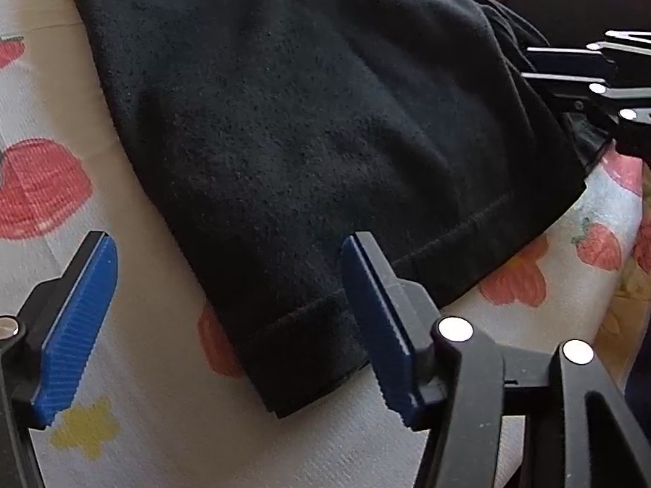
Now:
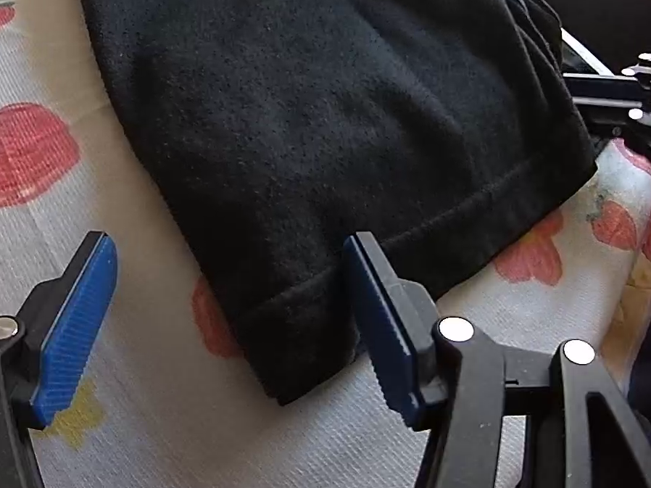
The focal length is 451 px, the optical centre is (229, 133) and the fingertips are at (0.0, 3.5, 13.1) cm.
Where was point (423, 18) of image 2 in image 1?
[414, 55]
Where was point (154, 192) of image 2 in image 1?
[162, 227]
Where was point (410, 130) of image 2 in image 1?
[400, 165]
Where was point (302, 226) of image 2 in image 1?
[299, 256]
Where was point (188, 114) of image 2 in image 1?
[193, 155]
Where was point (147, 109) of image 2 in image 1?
[154, 149]
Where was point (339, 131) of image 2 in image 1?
[332, 169]
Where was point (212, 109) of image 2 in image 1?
[215, 149]
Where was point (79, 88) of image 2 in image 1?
[89, 126]
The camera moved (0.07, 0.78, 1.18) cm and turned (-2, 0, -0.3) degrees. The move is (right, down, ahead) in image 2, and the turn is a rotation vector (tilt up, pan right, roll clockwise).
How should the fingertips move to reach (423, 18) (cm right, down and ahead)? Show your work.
Same point in image 1: (414, 55)
Lens distortion: too large to triangulate
Depth ≈ 18.2 cm
Right of the camera ≈ 8.6 cm
Down from the camera ≈ -5.1 cm
From the fingertips = (right, down, depth) - fingertips = (8.6, -5.1, 18.2) - (0.0, 3.5, 13.1) = (8.6, -8.6, 5.1) cm
Between the fingers? no
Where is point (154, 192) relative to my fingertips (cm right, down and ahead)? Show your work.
Same point in image 1: (162, 227)
Lens distortion: too large to triangulate
Depth ≈ 14.5 cm
Right of the camera = (x - centre x) · depth / focal length = (154 - 229) · 14.5 / 451 = -2.4 cm
Down from the camera = (y - centre y) · depth / focal length = (192 - 133) · 14.5 / 451 = 1.9 cm
From the fingertips = (right, down, depth) - fingertips = (-2.4, 1.9, 14.5) - (0.0, 3.5, 13.1) = (-2.4, -1.6, 1.4) cm
Between the fingers? no
